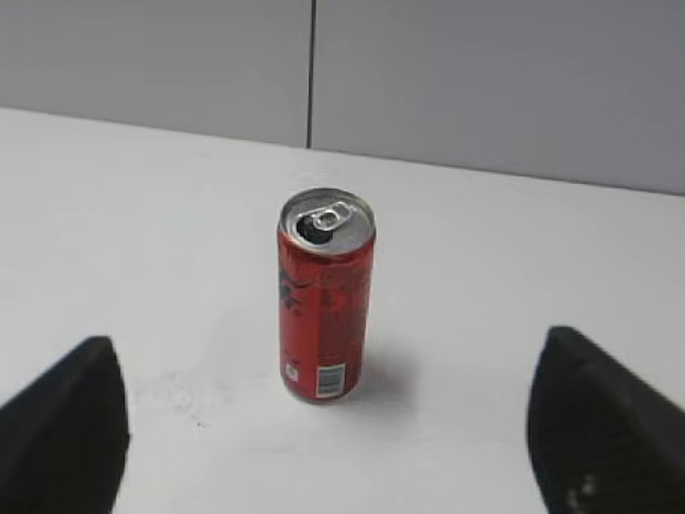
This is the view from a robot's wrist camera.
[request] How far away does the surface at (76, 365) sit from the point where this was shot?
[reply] 10.5 cm
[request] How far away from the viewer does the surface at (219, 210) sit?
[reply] 60.7 cm
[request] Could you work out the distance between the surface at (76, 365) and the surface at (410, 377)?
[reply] 40.2 cm
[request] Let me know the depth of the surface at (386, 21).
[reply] 57.6 cm
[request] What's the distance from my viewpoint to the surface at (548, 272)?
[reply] 56.7 cm
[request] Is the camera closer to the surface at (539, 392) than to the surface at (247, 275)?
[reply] yes
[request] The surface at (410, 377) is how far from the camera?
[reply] 49.3 cm
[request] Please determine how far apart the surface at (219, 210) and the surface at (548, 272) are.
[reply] 26.7 cm
